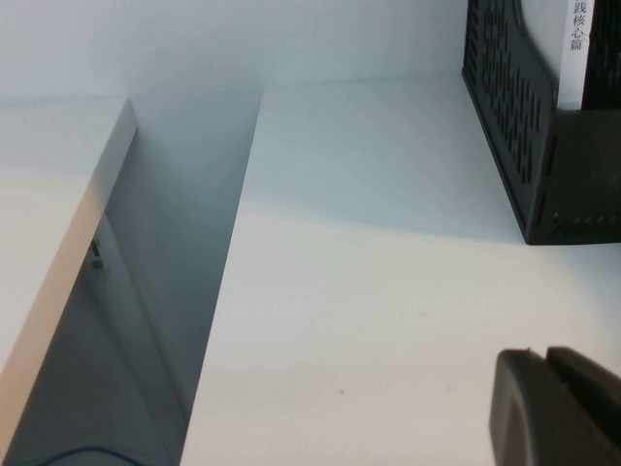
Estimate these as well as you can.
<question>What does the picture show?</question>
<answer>A mostly bare white tabletop has a black perforated holder at its upper right, with a gap on the left between it and another white surface.</answer>
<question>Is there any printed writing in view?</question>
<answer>Yes, there are some Chinese characters at the top right.</answer>
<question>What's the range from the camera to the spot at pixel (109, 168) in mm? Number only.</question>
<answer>545</answer>
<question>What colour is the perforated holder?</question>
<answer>The perforated holder is black.</answer>
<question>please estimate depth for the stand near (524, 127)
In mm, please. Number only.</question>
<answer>390</answer>
